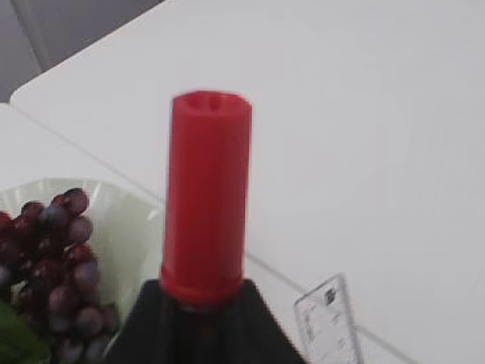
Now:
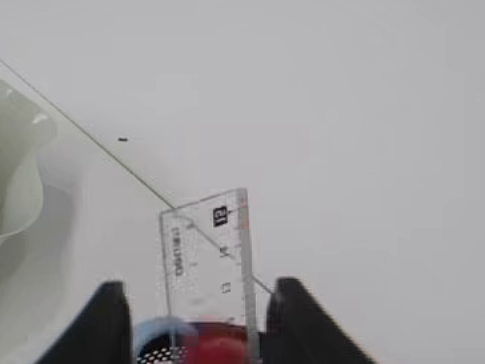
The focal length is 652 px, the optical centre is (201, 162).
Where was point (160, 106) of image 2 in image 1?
hidden
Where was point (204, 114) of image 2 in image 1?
[277, 181]
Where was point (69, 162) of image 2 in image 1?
hidden
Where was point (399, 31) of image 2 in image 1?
[430, 77]
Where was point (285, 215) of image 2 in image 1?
[363, 261]
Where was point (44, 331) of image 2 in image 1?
out of view
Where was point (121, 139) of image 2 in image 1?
hidden
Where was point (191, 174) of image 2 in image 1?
[277, 236]
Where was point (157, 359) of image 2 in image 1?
out of view
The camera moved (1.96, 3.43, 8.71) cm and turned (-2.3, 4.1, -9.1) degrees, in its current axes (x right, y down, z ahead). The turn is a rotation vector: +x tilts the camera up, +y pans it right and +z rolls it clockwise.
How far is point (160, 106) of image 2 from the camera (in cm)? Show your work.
Match in image 1: hidden, so can't triangulate
Estimated depth ≈ 46.2 cm
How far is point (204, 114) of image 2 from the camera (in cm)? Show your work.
Match in image 1: (277, 181)
Lens distortion: small
Without the rotation = (277, 181) rotated by (2.3, -4.1, 9.1) degrees = (228, 163)
Disparity in y = 163 - 114 = 49 px
Pixels from centre = 163 - 162 = 1 px
Depth = (focal length * move down - pixels from centre * move ahead) / disparity = (652 * 3.43 - 1 * 8.71) / 49 = (2236.36 - 8.71) / 49 = 2227.65 / 49 = 45.5 cm
